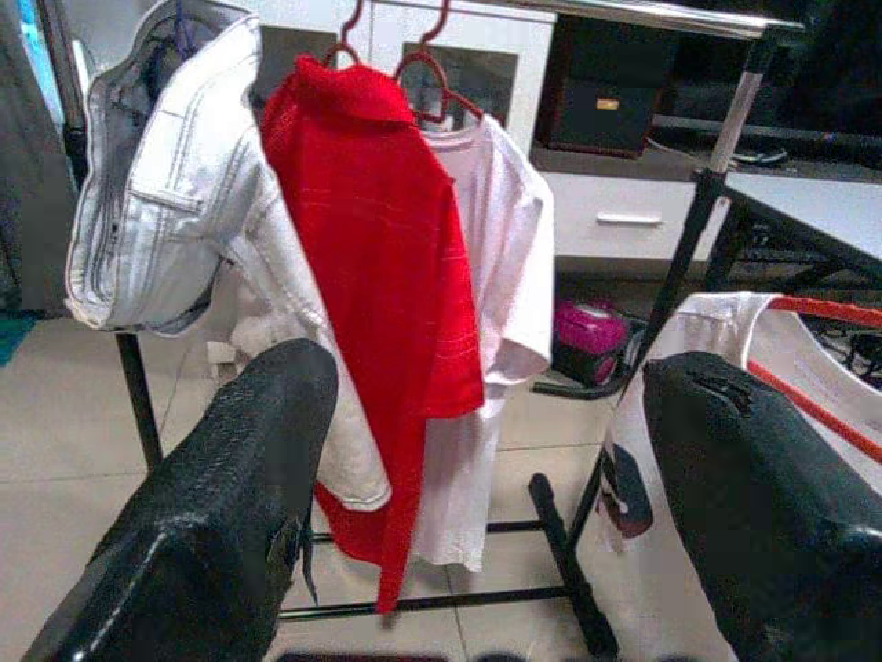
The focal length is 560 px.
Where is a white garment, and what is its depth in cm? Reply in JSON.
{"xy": [503, 199], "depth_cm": 53.0}
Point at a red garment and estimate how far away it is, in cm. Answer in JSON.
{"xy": [368, 193], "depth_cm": 56.0}
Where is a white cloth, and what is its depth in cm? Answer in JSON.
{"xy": [726, 324], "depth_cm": 36.0}
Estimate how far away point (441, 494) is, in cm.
72.0
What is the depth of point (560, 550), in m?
1.066
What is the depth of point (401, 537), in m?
0.717
